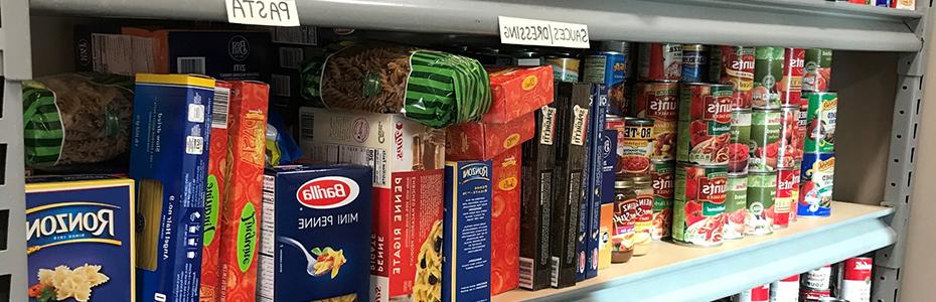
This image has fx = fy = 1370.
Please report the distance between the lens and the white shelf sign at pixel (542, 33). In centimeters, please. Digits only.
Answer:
171.5
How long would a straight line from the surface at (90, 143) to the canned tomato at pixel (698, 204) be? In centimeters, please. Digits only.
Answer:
105.1
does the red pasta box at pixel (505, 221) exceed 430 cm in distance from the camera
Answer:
nope
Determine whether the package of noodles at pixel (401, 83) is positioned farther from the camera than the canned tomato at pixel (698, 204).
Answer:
nope
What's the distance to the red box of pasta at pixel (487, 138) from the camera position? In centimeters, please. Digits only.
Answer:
170.8
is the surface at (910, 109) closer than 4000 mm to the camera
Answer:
yep
